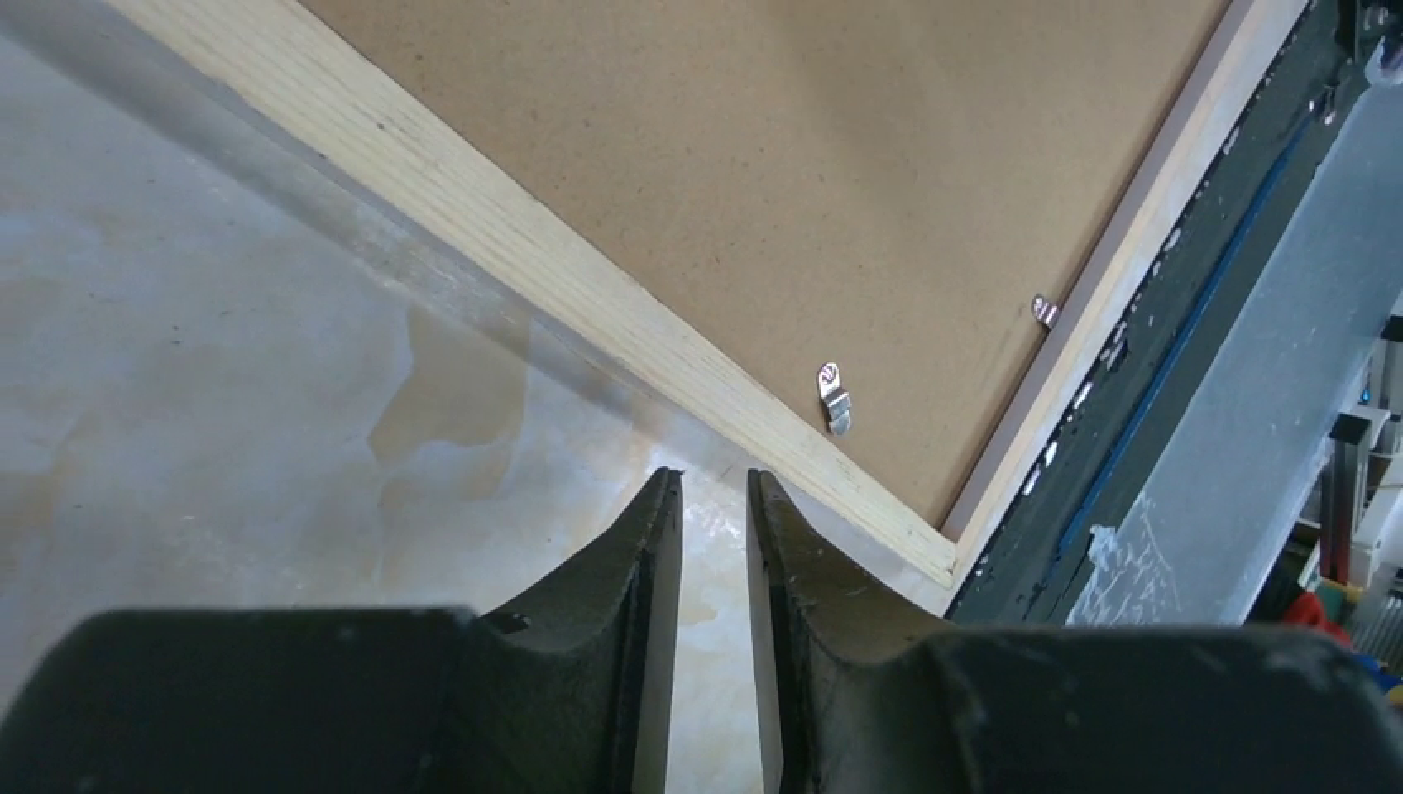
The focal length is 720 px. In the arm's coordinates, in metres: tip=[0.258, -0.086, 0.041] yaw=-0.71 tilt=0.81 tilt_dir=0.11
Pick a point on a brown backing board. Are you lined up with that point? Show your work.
Brown backing board: at (844, 166)
Going straight down, the gripper lands at: (633, 442)
Gap right in the image ≈ 0.057 m
Gap up in the image ≈ 0.065 m
Image right, in the arm's axes = (cos(yaw), sin(yaw)) = (cos(-0.71), sin(-0.71)) = (0.758, -0.652)
Image up, in the arm's axes = (-sin(yaw), cos(yaw)) = (0.652, 0.758)
Move = gap right · image right + gap up · image up = 0.057 · (0.758, -0.652) + 0.065 · (0.652, 0.758) = (0.086, 0.012) m
New position = tip + move = (0.258, -0.086) + (0.086, 0.012) = (0.344, -0.074) m
Distance to move = √(0.086² + 0.012²) = 0.087 m
Lined up (within 0.02 m)? 0.087 ≥ 0.02, so no
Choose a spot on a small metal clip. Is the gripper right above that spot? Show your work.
Small metal clip: at (834, 397)
Going straight down, the gripper lands at: (633, 442)
Gap right in the image ≈ 0.060 m
Gap up in the image ≈ 0.003 m
Image right, in the arm's axes = (cos(yaw), sin(yaw)) = (cos(-0.71), sin(-0.71)) = (0.758, -0.652)
Image up, in the arm's axes = (-sin(yaw), cos(yaw)) = (0.652, 0.758)
Move = gap right · image right + gap up · image up = 0.060 · (0.758, -0.652) + 0.003 · (0.652, 0.758) = (0.047, -0.037) m
New position = tip + move = (0.258, -0.086) + (0.047, -0.037) = (0.305, -0.123) m
Distance to move = √(0.047² + (-0.037)²) = 0.060 m
Lined up (within 0.02 m)? 0.060 ≥ 0.02, so no
